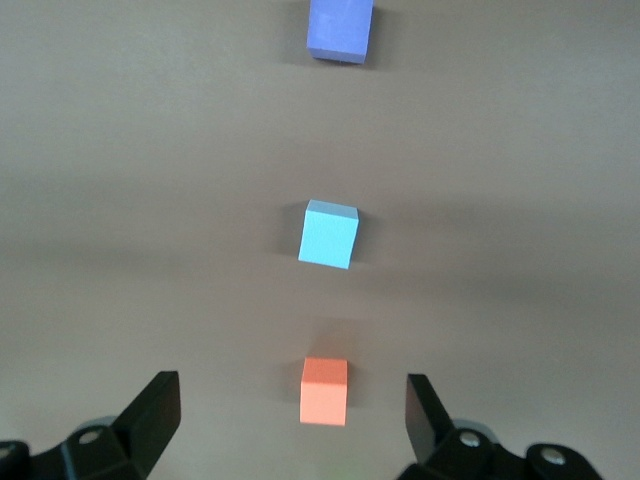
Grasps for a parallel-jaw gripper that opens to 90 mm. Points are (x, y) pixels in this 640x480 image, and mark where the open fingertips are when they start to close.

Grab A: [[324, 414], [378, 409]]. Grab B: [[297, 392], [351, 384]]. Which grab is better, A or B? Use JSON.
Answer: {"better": "B", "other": "slips"}

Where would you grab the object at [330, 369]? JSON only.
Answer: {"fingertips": [[295, 388], [352, 391]]}

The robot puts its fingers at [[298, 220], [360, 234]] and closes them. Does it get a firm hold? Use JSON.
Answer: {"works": true}

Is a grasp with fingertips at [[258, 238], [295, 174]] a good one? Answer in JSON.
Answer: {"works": false, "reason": "misses"}

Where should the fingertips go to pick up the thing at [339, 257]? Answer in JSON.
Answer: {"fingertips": [[296, 226], [361, 238]]}

